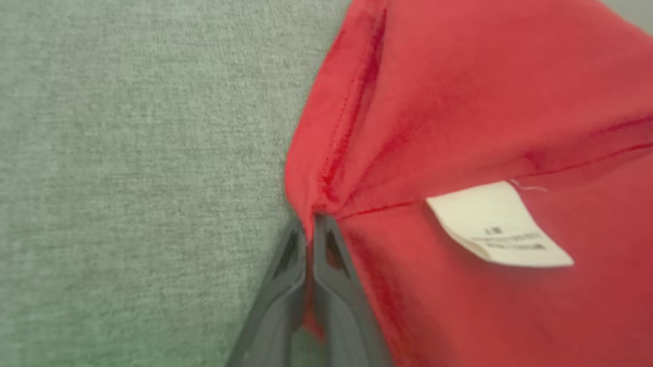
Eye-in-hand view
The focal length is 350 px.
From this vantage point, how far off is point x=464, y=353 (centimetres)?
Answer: 8.9cm
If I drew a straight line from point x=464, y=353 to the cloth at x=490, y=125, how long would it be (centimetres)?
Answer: 7.6cm
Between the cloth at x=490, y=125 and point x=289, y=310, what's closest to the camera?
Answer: point x=289, y=310
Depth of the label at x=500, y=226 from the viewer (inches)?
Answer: 4.1in
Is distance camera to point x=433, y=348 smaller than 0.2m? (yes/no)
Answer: yes
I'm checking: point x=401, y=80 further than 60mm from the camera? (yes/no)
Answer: yes
